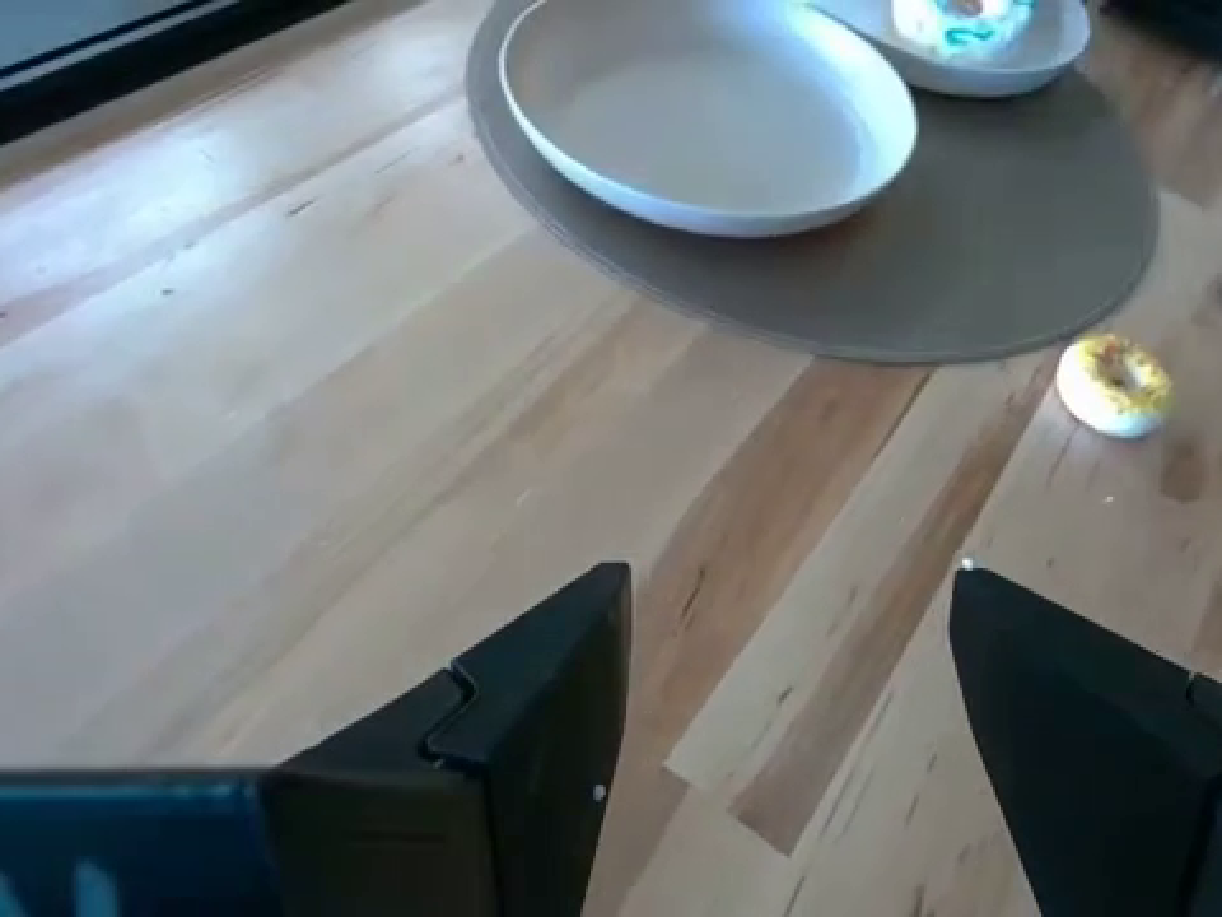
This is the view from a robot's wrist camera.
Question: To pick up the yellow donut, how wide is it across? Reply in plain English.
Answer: Around 4.7 centimeters across.

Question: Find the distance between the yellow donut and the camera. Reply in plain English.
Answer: It's about 34.9 centimeters away.

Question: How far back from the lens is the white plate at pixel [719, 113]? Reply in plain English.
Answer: About 42.1 centimeters.

